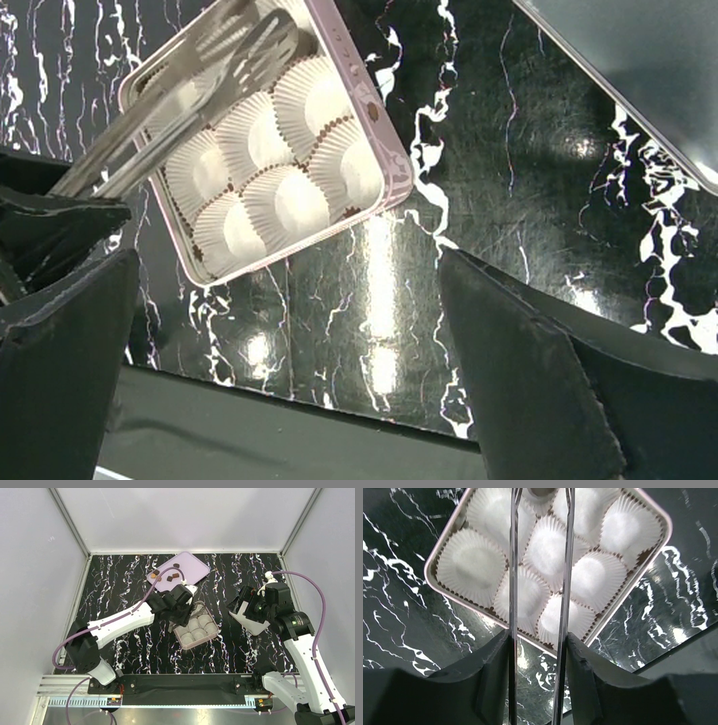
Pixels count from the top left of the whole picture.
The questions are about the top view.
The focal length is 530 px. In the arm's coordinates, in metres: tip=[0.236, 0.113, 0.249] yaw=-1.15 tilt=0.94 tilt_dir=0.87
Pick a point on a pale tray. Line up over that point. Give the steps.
Pale tray: at (625, 12)
Where the gripper would land: (475, 203)
Gap right in the image ≈ 0.085 m
Gap up in the image ≈ 0.111 m
Image right, in the arm's axes = (cos(yaw), sin(yaw)) = (cos(-1.15), sin(-1.15)) = (0.408, -0.913)
Image up, in the arm's axes = (-sin(yaw), cos(yaw)) = (0.913, 0.408)
Move = gap right × image right + gap up × image up = 0.085 × (0.408, -0.913) + 0.111 × (0.913, 0.408) = (0.136, -0.032) m
Goal = tip + move = (0.236, 0.113) + (0.136, -0.032) = (0.372, 0.081) m
Length of the move = √(0.136² + (-0.032)²) = 0.140 m
Lined up before the move (within 0.02 m)? 0.140 ≥ 0.02, so no
